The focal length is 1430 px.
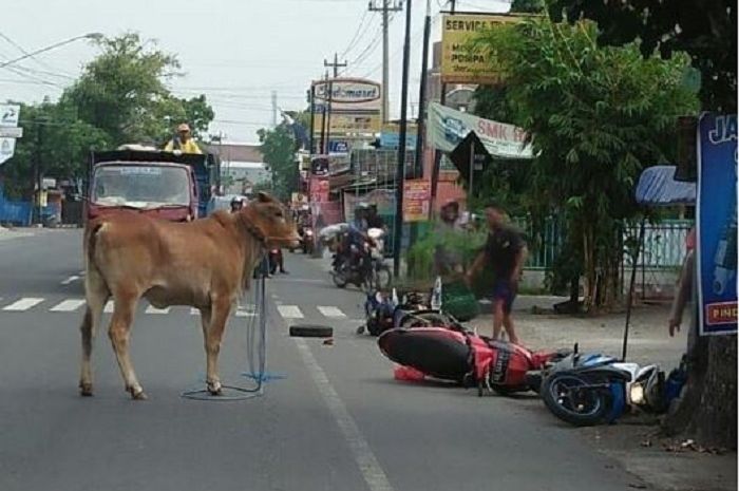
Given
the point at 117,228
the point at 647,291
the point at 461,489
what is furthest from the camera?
the point at 647,291

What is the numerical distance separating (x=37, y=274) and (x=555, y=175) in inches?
561

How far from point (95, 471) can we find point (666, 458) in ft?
13.5

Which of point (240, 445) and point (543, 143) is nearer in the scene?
point (240, 445)

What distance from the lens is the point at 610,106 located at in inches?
911

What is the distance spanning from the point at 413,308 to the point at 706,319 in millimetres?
8461

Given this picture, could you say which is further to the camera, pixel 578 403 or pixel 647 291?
pixel 647 291

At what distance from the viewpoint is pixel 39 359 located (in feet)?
51.5

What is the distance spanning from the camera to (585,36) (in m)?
23.7

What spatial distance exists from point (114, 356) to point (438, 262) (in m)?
9.39

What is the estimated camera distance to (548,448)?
10820mm

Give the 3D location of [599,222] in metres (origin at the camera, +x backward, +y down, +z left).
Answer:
(-23.91, -0.39, -3.83)

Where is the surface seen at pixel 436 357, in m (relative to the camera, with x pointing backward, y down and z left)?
(-14.09, 1.10, -0.66)

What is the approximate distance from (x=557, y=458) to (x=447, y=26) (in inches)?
798

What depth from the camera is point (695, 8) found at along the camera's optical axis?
10625 millimetres

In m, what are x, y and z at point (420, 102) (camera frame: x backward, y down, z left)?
(-36.72, -3.65, -1.31)

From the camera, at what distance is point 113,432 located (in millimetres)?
10867

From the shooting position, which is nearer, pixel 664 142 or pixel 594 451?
pixel 594 451

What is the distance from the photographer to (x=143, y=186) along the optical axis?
26.5m

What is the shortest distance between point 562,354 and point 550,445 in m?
2.91

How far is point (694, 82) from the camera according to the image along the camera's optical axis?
43.8 feet

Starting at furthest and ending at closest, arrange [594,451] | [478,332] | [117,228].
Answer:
[478,332] > [117,228] > [594,451]

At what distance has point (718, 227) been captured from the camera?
9.81 metres
